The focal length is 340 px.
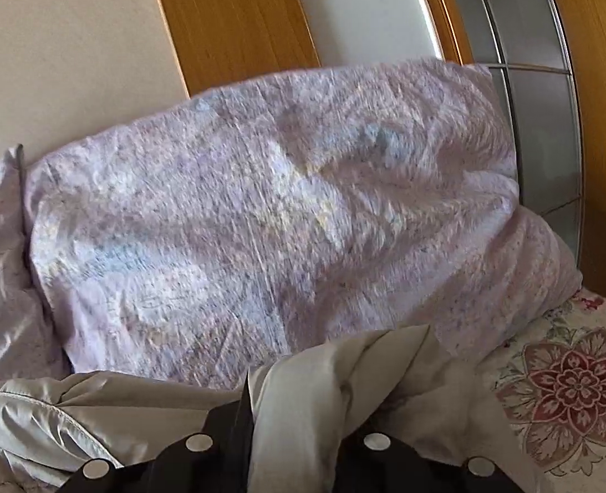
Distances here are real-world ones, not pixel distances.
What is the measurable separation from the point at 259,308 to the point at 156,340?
0.089 m

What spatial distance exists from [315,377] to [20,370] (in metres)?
0.312

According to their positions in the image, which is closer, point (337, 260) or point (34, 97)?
point (337, 260)

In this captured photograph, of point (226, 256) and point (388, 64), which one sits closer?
point (226, 256)

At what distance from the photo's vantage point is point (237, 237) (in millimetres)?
244

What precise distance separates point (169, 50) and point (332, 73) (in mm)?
199

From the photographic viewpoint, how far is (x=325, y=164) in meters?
0.263

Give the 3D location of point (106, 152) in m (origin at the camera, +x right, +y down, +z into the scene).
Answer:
(-0.180, -0.093, 0.273)

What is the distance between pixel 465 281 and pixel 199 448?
258mm

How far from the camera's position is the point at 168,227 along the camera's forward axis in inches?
9.74

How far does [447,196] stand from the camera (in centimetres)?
29.7

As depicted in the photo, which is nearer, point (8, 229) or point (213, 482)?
point (213, 482)

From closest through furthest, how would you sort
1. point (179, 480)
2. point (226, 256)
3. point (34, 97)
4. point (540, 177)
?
point (179, 480)
point (226, 256)
point (34, 97)
point (540, 177)

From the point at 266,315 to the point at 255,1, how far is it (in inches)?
14.26

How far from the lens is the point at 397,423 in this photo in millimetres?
87

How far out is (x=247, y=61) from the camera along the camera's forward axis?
0.356 meters

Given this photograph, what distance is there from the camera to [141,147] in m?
0.273

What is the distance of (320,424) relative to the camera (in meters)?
0.075

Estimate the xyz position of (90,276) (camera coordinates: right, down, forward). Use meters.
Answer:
(-0.179, 0.020, 0.248)

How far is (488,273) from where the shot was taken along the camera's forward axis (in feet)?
0.887

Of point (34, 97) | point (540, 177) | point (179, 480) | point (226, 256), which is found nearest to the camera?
point (179, 480)

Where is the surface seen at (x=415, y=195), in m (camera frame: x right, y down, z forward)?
(0.096, -0.045, 0.279)

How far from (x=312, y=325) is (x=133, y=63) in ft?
1.175
